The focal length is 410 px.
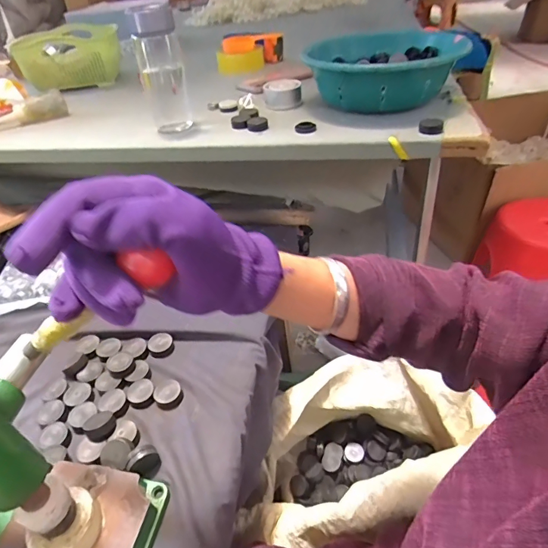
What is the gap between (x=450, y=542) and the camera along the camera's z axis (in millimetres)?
273

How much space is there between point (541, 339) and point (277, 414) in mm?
493

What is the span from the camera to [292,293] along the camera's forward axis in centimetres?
28.8

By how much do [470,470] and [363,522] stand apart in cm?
26.2

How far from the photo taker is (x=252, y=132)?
2.117 feet

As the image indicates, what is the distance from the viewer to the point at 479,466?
0.285 m

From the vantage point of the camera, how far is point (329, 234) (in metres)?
1.506

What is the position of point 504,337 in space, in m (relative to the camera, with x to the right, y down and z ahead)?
(0.160, 0.044, 0.282)

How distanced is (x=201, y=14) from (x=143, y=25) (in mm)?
1363

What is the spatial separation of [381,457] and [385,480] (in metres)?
0.200

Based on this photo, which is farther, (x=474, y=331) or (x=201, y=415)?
(x=201, y=415)

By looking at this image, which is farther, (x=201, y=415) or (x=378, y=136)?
(x=378, y=136)

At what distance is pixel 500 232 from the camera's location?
1.132 metres

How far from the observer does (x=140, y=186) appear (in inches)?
8.85

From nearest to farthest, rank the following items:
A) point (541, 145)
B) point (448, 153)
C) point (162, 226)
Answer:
point (162, 226), point (448, 153), point (541, 145)

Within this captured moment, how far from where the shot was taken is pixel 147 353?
546mm

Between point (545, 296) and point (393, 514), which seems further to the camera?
point (393, 514)

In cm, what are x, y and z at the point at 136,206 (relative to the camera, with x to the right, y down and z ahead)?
(-7.0, -3.5, 20.8)

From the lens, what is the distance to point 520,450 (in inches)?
10.29

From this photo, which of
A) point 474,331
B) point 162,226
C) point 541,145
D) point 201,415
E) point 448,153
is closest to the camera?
point 162,226

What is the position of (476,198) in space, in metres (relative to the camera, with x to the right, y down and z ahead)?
(0.688, -0.256, 1.377)

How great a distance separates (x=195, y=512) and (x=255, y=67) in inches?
39.13

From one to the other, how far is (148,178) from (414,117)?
54.5 cm
